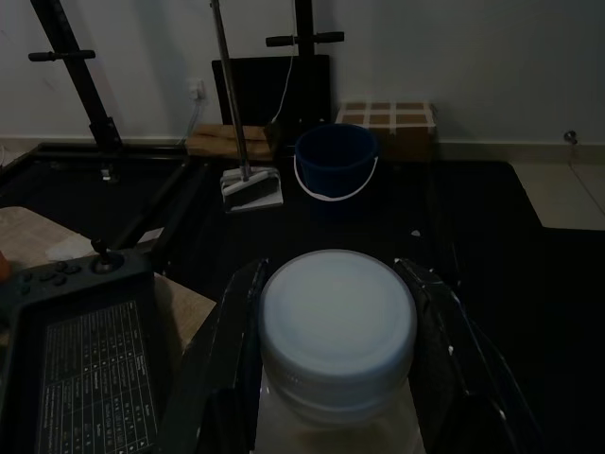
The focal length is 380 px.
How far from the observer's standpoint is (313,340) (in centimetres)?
7.6

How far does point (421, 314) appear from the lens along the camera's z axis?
0.080 meters

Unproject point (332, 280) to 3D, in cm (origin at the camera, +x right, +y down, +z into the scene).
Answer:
(0.7, 1.2, 8.7)

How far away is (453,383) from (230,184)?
132.8cm

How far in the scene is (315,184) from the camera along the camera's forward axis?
1.167 m

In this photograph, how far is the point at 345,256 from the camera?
0.101m

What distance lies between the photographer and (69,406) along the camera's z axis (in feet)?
0.772

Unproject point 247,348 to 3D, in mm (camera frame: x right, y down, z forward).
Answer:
(-10, 22, 69)

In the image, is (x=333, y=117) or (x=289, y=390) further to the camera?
(x=333, y=117)

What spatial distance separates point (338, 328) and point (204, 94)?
5.173 ft

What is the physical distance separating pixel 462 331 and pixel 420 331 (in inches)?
0.41

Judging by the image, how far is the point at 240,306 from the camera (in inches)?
2.99

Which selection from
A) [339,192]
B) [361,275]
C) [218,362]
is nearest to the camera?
[218,362]

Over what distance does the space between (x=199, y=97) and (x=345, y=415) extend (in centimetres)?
159.6

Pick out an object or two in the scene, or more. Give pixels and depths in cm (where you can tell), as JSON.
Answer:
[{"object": "dark handheld controller", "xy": [80, 355]}, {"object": "cap", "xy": [337, 322], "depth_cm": 7.8}]

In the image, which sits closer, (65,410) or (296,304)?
(296,304)

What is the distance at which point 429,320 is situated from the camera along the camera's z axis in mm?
76

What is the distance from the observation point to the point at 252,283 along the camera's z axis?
0.289 ft
